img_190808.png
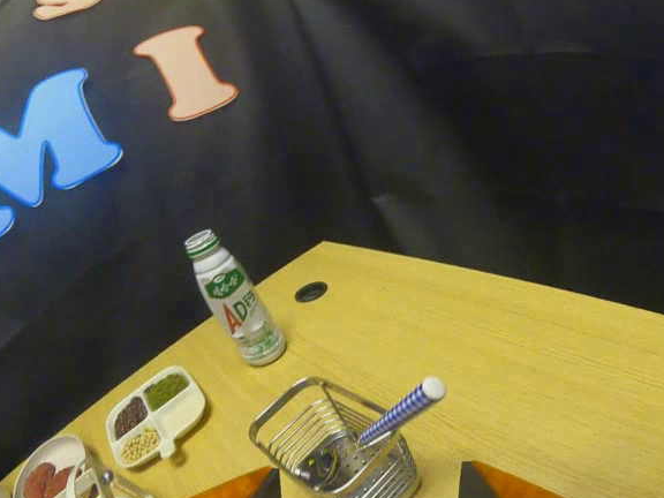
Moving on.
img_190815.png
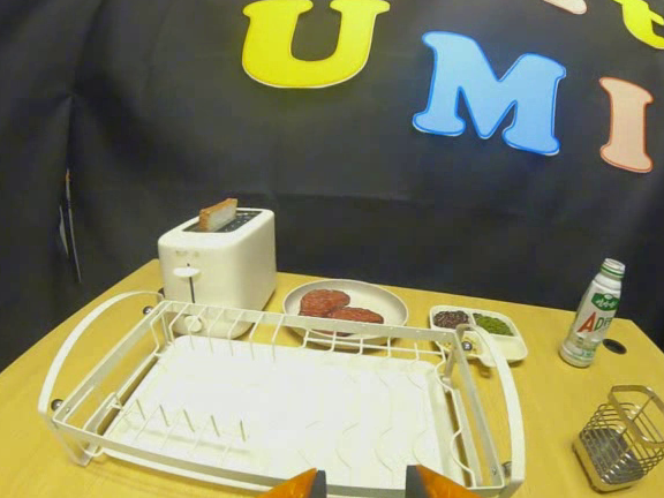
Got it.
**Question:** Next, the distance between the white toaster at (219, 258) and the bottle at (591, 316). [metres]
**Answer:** 0.538 meters.

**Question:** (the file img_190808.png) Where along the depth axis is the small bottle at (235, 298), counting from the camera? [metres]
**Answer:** 0.414 meters.

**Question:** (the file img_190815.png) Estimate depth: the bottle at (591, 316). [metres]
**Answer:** 0.465 meters.

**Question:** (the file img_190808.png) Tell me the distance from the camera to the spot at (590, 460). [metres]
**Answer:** 0.191 meters.

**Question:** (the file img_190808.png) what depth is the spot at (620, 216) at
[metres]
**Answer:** 0.593 meters.

